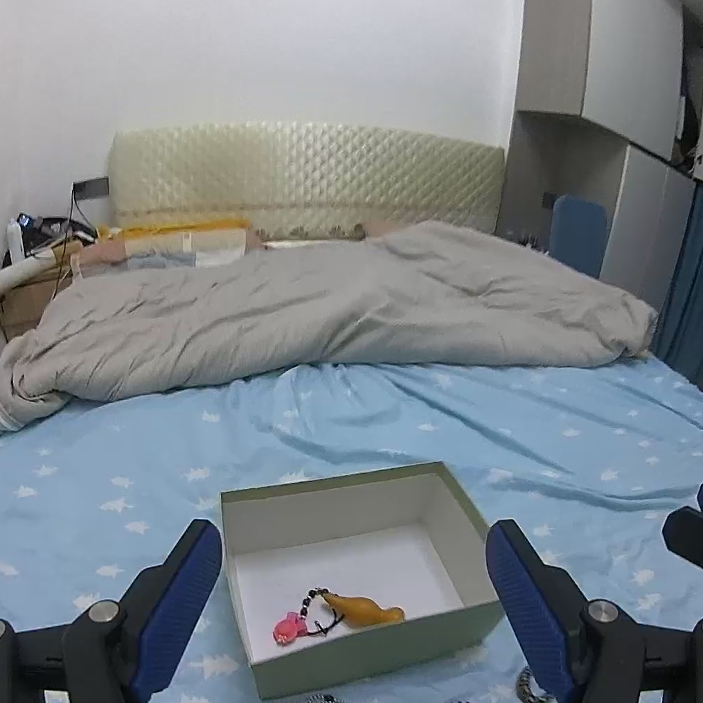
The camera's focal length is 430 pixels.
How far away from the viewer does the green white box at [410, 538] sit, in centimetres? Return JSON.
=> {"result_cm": 50.3}
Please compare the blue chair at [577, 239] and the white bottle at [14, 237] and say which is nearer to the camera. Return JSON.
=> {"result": "white bottle"}
